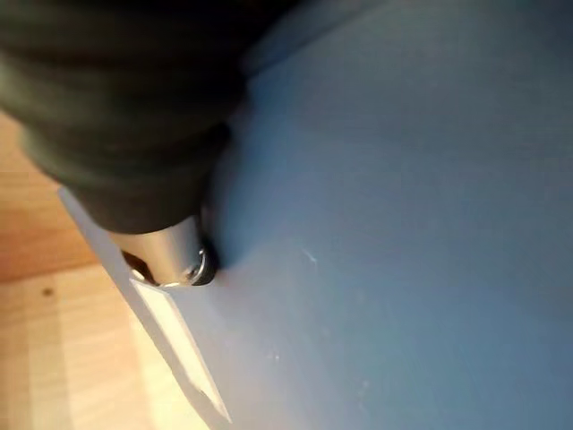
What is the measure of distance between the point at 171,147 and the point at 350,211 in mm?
51

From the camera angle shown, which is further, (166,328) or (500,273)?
(166,328)

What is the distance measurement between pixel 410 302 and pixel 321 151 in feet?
0.131

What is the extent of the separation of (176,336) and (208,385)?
39 millimetres

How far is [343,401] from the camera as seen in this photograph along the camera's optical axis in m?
0.097

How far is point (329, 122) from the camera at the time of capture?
6.0 centimetres

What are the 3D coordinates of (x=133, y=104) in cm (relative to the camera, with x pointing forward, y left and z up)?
(6.3, 3.1, 2.8)

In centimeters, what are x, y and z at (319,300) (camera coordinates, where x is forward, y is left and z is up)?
(8.5, -1.4, -2.2)

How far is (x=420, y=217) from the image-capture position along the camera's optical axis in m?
0.056

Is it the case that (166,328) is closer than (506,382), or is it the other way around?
(506,382)

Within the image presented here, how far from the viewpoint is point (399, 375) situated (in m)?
0.076

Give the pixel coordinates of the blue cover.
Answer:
(403, 224)

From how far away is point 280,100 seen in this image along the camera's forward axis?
66mm

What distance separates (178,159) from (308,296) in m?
0.056

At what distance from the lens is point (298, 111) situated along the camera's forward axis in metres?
0.064

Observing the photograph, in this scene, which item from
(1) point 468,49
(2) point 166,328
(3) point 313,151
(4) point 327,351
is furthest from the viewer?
(2) point 166,328

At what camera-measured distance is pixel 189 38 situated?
0.058 metres

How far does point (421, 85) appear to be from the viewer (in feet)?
0.154
